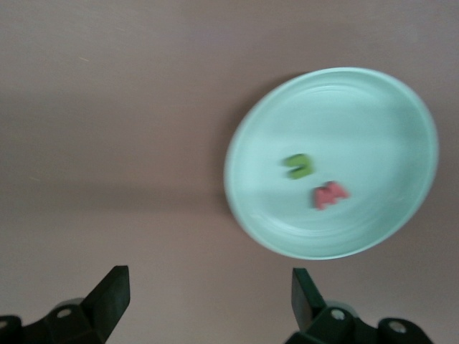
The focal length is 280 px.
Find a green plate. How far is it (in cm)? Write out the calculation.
Location: (373, 99)
Edges: (225, 163), (437, 163)
Size in the image = 437 - 225 = 212 px
Real size ~ 20.1 cm
Depth = focal length * real size / size in the image = 280 * 20.1 / 212 = 26.5 cm
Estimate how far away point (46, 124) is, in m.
0.273
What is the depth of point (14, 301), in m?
0.361
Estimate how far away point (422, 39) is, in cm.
24.5
